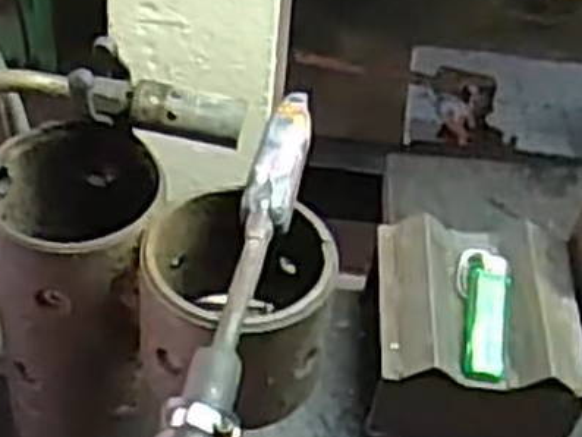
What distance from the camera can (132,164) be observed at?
0.539 m

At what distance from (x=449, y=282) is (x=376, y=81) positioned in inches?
59.28

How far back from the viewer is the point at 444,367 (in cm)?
64.1

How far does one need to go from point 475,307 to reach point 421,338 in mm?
45

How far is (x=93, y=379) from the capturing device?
1.844 feet

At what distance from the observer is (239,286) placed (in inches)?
18.25

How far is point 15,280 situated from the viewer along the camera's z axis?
0.513m

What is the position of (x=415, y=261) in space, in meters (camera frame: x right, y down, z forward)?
(0.076, 0.026, 0.684)

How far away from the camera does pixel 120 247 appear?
497mm

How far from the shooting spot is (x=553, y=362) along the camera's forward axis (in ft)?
2.112

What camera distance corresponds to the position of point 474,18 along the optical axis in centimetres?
266.8

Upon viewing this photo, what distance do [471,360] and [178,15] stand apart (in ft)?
1.083

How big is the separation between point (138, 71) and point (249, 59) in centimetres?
8.7

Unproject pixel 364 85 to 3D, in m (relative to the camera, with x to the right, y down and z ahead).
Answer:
(0.141, -0.261, 2.128)

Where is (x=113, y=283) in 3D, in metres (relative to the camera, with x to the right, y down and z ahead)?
(-0.084, 0.031, 0.508)

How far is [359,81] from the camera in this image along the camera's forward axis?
6.950ft

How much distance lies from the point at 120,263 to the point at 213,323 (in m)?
0.067

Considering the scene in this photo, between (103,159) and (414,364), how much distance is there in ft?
0.725
